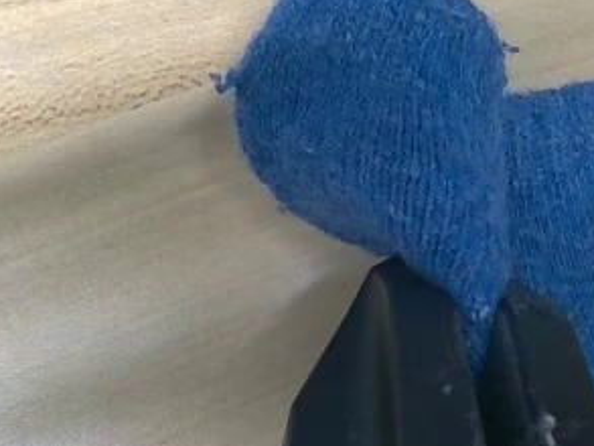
[request] How far is the point at (250, 240) from the point at (11, 365) in cm? Answer in JSON.
[reply] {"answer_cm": 3.7}
[request] Which is nearer to the camera, would you say: the point at (122, 153) or the point at (398, 248)? Answer in JSON.
[reply] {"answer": "point at (398, 248)"}
[request] What is the distance between the camera and the point at (250, 240) in cm? Answer in JSON.
[reply] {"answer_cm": 11.6}
[request] Please report the distance between the lens and the point at (325, 138). Measure in cm. Answer in JSON.
[reply] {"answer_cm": 9.5}
[request] Find the distance between the point at (138, 337) and the point at (122, 153). Measure in cm. Answer in JSON.
[reply] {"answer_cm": 2.8}
